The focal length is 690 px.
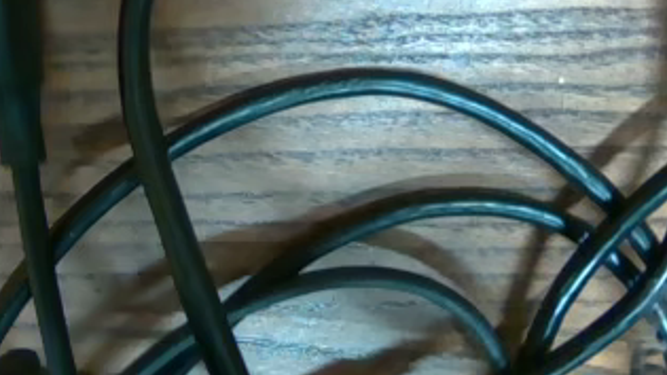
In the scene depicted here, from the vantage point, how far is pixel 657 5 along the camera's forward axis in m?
0.124

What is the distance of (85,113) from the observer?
4.70 inches

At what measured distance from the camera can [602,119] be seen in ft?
0.428

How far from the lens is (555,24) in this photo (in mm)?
123

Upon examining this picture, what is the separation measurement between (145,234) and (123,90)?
1.15 inches

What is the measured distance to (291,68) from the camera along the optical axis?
0.121 meters

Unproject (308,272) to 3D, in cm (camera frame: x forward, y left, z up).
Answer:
(13.4, 0.5, -1.6)

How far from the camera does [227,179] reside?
0.126 metres

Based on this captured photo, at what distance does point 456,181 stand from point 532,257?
2.4 cm

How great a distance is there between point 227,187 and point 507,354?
6.6cm

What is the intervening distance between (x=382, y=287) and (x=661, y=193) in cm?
5.5

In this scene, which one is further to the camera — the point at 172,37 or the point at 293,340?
the point at 293,340

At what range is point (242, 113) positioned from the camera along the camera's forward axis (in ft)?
0.392

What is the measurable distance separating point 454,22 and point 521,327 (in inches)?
2.59

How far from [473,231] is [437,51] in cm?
3.7

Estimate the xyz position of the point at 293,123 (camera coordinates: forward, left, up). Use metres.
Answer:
(0.124, 0.007, 0.012)

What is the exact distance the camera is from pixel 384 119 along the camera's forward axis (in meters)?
0.126

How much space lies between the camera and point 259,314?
13.7 centimetres

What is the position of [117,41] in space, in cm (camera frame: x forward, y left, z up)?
(11.6, 3.7, 2.5)
